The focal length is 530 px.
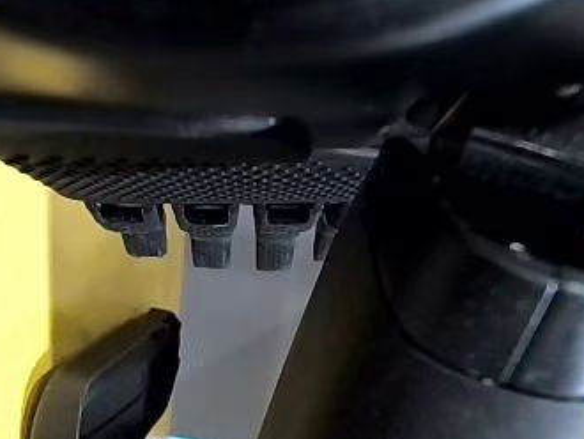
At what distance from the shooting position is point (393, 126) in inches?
2.56

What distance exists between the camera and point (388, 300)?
61 mm

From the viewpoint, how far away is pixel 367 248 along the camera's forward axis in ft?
0.211

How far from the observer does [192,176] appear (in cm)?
9.4

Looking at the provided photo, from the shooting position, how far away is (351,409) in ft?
0.214

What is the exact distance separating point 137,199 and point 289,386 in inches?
2.00

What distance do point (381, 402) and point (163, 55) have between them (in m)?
0.045

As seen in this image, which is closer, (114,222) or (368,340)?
(368,340)

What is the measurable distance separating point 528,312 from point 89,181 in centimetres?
7.5

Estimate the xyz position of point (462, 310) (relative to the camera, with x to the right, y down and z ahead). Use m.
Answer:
(0.018, 0.010, 0.059)

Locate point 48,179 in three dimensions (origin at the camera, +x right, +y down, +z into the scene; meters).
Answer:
(-0.043, -0.007, 0.094)

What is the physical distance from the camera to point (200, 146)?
71mm

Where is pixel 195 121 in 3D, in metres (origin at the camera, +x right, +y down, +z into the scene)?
(-0.011, -0.011, 0.064)

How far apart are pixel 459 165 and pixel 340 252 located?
0.018 meters

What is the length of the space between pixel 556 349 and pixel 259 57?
4.3 centimetres

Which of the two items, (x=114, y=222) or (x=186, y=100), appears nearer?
(x=186, y=100)

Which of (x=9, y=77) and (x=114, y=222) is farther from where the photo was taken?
(x=114, y=222)

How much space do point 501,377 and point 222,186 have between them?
5.9cm

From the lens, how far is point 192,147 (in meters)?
0.072

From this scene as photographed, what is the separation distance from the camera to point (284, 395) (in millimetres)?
79

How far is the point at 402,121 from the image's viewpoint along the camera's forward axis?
0.064m
